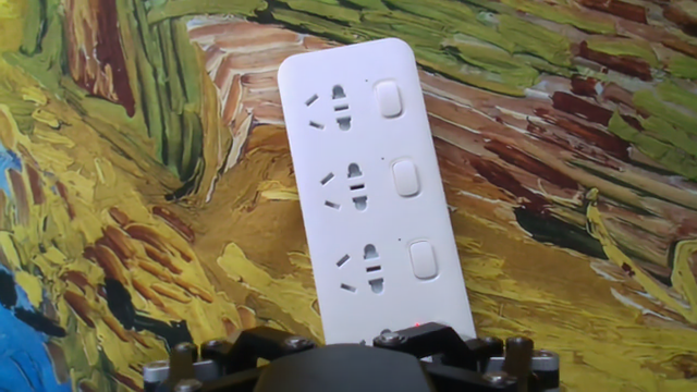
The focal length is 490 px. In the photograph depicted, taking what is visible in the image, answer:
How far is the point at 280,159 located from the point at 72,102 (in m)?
0.12

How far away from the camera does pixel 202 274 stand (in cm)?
26.6

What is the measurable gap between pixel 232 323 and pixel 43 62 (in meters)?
0.18

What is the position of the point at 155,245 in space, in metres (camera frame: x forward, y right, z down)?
(0.267, -0.106, 0.029)

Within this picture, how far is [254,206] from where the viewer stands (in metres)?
0.27

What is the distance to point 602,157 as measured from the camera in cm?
28.1

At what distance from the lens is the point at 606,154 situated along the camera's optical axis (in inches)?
11.09

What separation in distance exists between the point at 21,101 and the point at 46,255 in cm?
8.7

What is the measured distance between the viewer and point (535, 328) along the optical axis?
268 millimetres

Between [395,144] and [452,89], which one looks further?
[452,89]

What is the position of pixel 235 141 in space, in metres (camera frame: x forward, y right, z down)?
(0.274, -0.064, -0.029)

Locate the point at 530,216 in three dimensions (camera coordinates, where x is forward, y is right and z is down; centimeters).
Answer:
(27.6, 10.0, 1.3)

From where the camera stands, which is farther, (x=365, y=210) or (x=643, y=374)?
(x=643, y=374)

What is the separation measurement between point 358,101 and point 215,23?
101 millimetres

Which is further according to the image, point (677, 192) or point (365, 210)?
point (677, 192)

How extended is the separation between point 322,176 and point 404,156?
0.04 metres

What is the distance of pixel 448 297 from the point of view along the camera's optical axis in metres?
0.24

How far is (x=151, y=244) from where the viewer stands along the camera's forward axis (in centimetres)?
26.7

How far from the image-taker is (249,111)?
276mm

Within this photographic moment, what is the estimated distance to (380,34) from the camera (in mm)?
285
